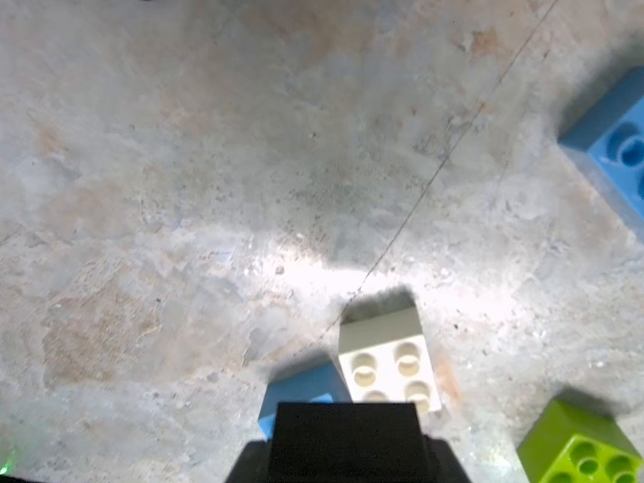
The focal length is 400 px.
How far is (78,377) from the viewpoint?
7.15 inches

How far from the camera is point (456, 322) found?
158 millimetres

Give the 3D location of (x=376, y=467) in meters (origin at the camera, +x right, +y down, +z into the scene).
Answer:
(0.010, 0.036, 0.070)

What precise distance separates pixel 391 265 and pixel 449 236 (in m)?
0.024

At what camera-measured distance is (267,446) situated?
0.081m

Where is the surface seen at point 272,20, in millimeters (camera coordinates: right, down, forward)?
(-15, -66, 127)

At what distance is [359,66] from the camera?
0.424 ft

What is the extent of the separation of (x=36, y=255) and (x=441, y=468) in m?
0.164

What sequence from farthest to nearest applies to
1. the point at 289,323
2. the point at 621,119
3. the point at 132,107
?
the point at 289,323 > the point at 132,107 > the point at 621,119

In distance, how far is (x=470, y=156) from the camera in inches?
5.34

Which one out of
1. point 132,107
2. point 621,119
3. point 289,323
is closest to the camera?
point 621,119

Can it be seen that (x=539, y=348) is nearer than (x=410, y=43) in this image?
No

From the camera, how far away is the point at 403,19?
12.3cm

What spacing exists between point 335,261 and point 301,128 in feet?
0.158

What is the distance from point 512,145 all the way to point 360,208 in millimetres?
56

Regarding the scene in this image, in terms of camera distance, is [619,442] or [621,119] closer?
[621,119]

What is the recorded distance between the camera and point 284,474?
0.072 m

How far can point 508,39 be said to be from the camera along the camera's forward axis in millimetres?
122

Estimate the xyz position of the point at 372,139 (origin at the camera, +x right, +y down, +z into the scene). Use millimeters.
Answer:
(18, -33, 137)

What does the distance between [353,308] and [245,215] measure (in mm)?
54

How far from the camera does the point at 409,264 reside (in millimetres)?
151

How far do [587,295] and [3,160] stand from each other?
22.1cm
